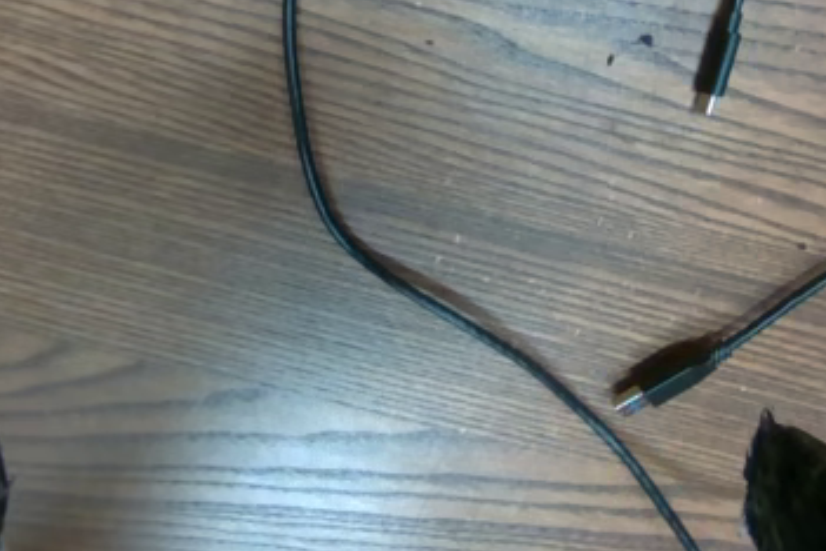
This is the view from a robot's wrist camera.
> Give the along-axis distance from the fingertip plane to the small plug seen at (x=671, y=373). Give it in cm. Return JSON.
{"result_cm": 16.4}
> In order to align with the small plug seen at (x=671, y=373), should the arm translate left or right? Return JSON.
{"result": "right"}
